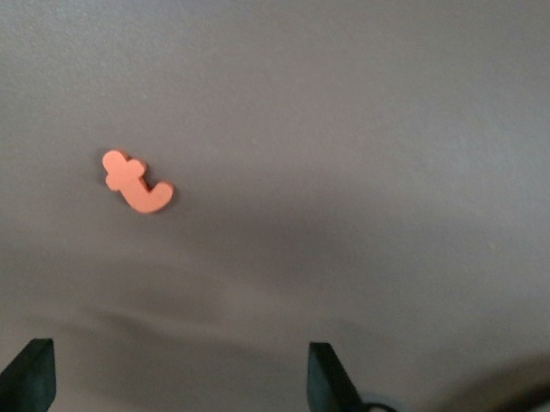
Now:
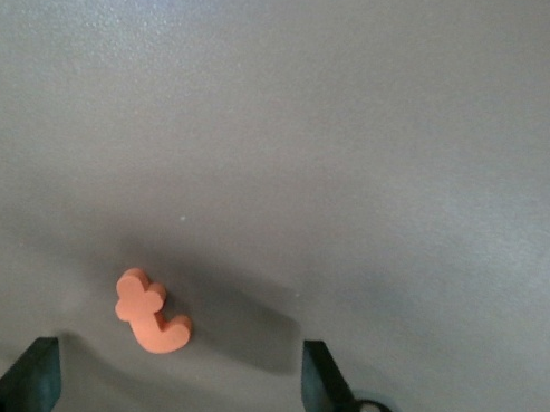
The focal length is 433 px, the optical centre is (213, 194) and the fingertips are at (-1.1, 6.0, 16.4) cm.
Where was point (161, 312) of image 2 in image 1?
[144, 177]
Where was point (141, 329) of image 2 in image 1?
[129, 193]
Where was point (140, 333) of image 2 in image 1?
[128, 196]
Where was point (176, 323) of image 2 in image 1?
[159, 184]
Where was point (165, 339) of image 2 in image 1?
[152, 198]
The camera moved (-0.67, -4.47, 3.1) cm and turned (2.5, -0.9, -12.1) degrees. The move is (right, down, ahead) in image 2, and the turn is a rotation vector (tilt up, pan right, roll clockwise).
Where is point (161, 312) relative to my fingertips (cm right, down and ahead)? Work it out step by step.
In image 1: (144, 177)
Lens distortion: small
With the camera's turn undone = (144, 177) rotated by (-2.5, 0.9, 12.1) degrees = (154, 182)
Disparity in y = 182 - 312 = -130 px
Pixels from centre = 182 - 194 = -12 px
Depth = (focal length * move down - pixels from centre * move ahead) / disparity = (433 * (-4.47) - (-12) * 3.1) / (-130) = (-1935.51 - (-37.2)) / (-130) = -1898.31 / (-130) = 14.6 cm
Right of the camera = (x - centre x) * depth / focal length = (161 - 213) * 14.6 / 433 = -1.8 cm
Down from the camera = (y - centre y) * depth / focal length = (312 - 194) * 14.6 / 433 = 4.0 cm
Offset = (right, down, depth) - fingertips = (-1.8, 4.0, 14.6) - (-1.1, 6.0, 16.4) = (-0.7, -2.0, -1.8) cm
Is that point where the fingertips would close? no
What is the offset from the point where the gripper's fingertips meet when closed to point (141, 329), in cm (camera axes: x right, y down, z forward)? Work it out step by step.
In image 1: (129, 193)
Lens distortion: small
With the camera's turn undone = (129, 193) rotated by (-2.5, 0.9, 12.1) degrees = (136, 195)
Disparity in y = 195 - 329 = -134 px
Pixels from centre = 195 - 194 = 1 px
Depth = (focal length * move down - pixels from centre * move ahead) / disparity = (433 * (-4.47) - 1 * 3.1) / (-134) = (-1935.51 - 3.1) / (-134) = -1938.61 / (-134) = 14.5 cm
Right of the camera = (x - centre x) * depth / focal length = (141 - 213) * 14.5 / 433 = -2.4 cm
Down from the camera = (y - centre y) * depth / focal length = (329 - 194) * 14.5 / 433 = 4.5 cm
Offset = (right, down, depth) - fingertips = (-2.4, 4.5, 14.5) - (-1.1, 6.0, 16.4) = (-1.3, -1.5, -1.9) cm
Is that point where the fingertips would close? maybe
